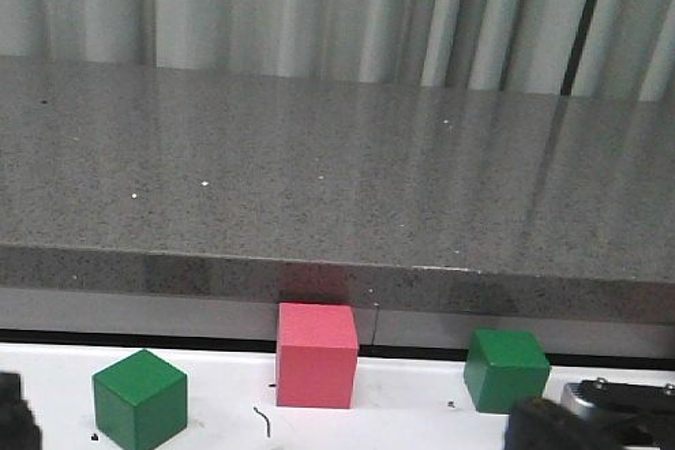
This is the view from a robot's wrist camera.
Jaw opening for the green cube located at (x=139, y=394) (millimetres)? About 74 mm.
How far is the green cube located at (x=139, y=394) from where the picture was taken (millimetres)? About 453 mm.
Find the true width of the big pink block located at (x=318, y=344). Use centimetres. About 5.9 cm.
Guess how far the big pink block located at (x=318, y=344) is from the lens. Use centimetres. About 49.9 cm.
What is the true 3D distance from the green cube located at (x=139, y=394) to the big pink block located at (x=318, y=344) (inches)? About 5.3 in.
